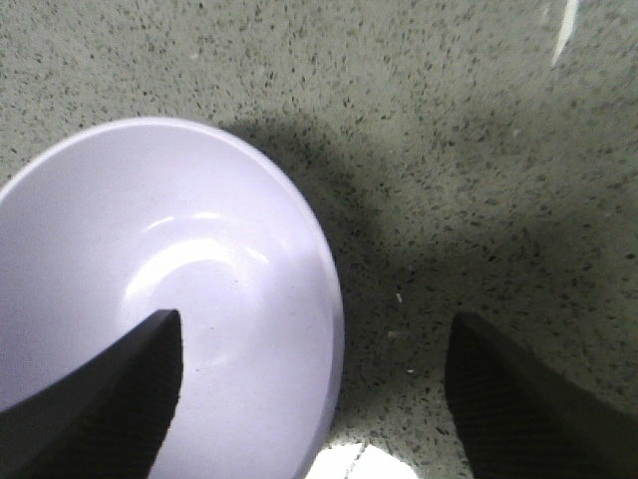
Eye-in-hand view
what is distance of the point at (x=540, y=293) to the camera
Measure in centimetres.
17.6
Let me know the depth of the point at (x=227, y=18). Measure in centimetres.
22.7
Could you tell me how far apart the point at (x=406, y=38) and the point at (x=416, y=108) really are? Measure in centimetres.
3.1
Give me the range from the camera to the point at (x=406, y=38). Measure in centimetres.
20.7
is the point at (x=63, y=456) more distant from the lens than the point at (x=416, y=108)
no
